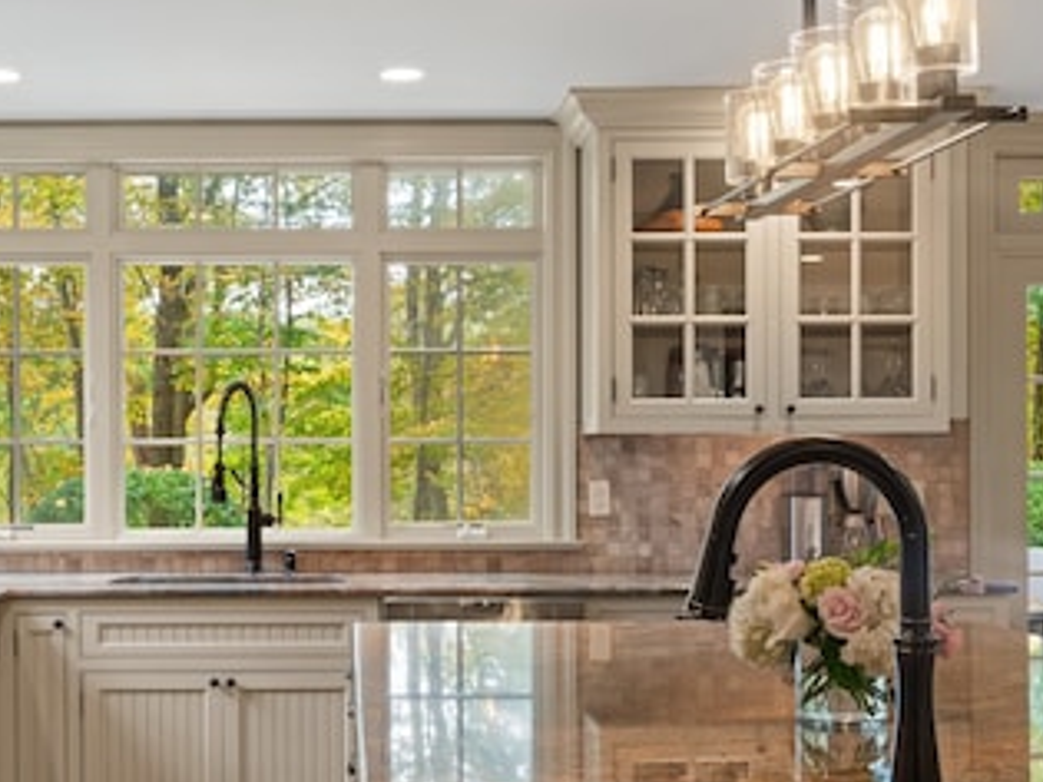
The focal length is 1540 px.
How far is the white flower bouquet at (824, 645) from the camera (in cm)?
208.0
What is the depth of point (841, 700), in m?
2.150
